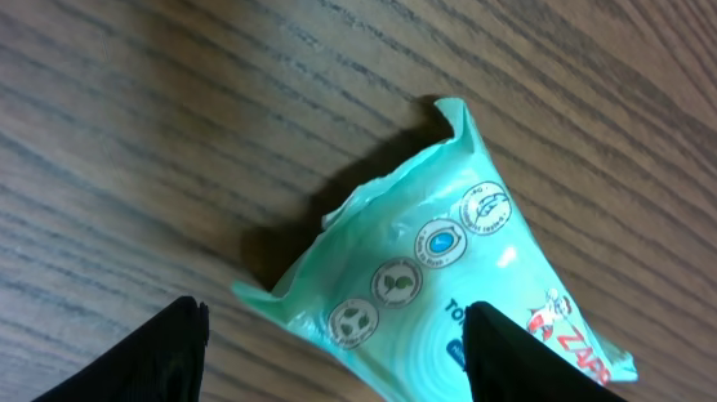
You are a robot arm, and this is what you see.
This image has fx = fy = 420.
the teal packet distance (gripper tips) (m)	0.031
